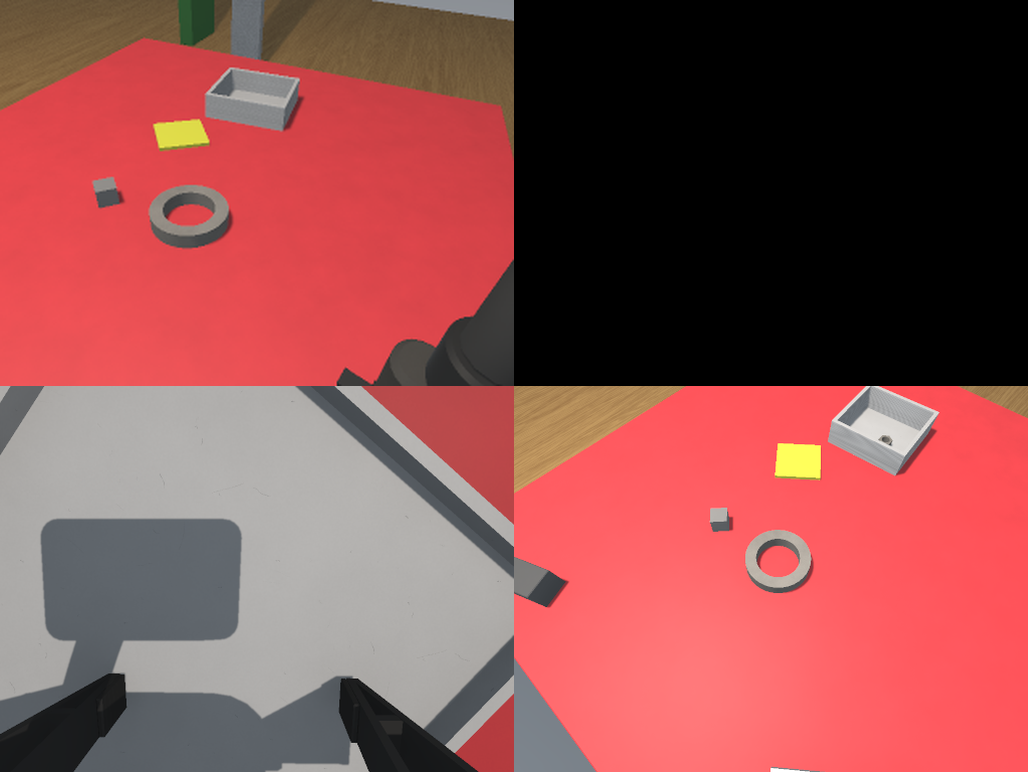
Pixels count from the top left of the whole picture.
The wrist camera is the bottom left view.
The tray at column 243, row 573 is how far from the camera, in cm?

Roughly 10.8 centimeters from the viewpoint.

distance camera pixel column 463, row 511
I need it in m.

Maybe 0.099 meters.

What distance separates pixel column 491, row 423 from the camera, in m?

I'd say 0.103 meters.

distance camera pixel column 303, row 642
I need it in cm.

11.2 centimeters, roughly.

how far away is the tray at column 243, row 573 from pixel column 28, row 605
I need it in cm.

About 7.4 centimeters apart.

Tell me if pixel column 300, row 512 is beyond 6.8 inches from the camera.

No.

